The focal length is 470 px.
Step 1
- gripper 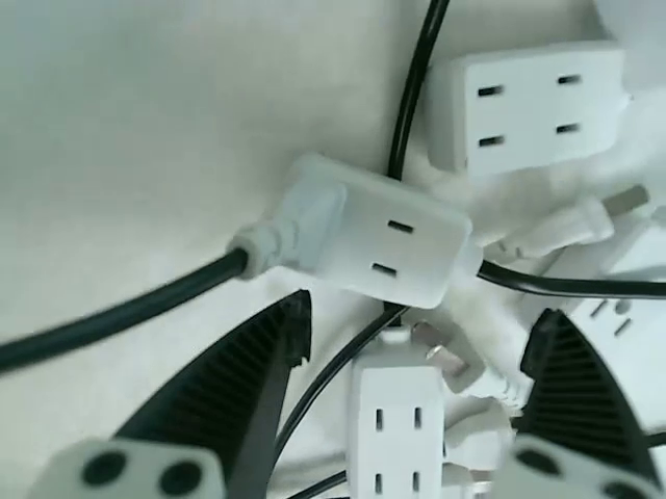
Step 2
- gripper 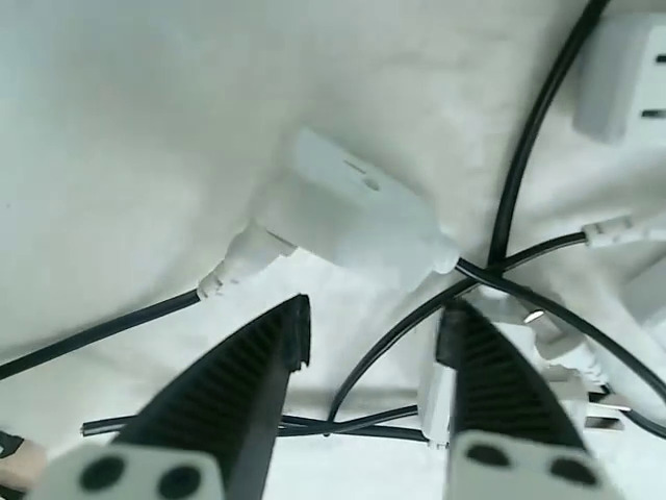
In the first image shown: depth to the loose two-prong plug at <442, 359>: 14cm.
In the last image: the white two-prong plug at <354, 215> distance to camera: 13cm.
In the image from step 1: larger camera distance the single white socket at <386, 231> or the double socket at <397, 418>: The double socket.
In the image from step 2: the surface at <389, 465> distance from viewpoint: 20cm.
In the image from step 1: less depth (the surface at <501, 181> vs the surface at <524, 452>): The surface at <524, 452>.
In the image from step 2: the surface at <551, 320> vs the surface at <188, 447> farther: The surface at <551, 320>.
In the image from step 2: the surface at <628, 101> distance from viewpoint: 11cm.
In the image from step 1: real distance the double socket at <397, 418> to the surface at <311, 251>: 6cm.
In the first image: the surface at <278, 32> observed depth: 12cm.
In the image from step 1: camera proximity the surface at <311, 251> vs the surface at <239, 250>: The surface at <239, 250>.
